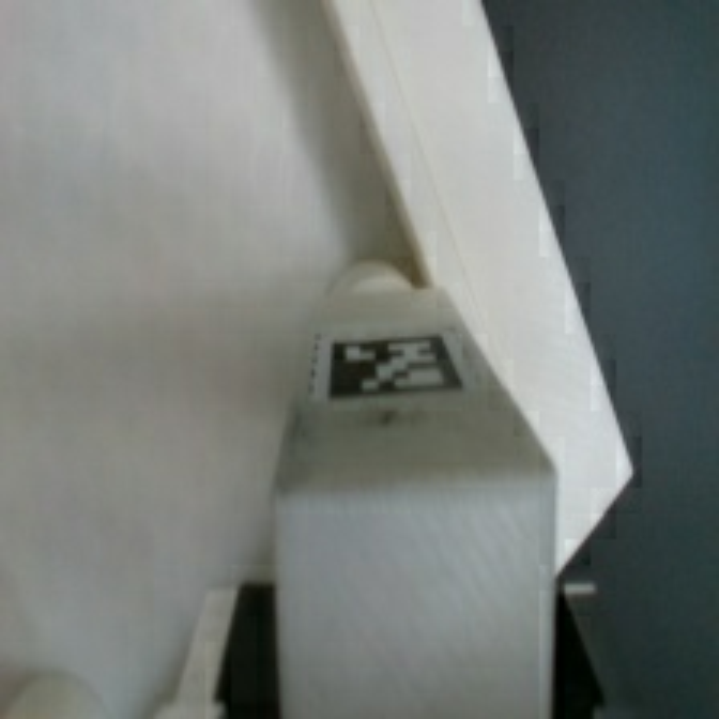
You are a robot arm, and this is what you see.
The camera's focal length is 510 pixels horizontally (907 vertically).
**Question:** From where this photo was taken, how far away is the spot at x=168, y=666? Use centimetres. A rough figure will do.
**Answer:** 15 centimetres

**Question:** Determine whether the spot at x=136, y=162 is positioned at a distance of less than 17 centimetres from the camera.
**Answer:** Yes

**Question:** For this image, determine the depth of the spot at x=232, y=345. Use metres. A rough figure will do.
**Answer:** 0.14 metres

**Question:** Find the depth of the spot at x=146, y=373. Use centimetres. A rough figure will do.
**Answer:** 14 centimetres

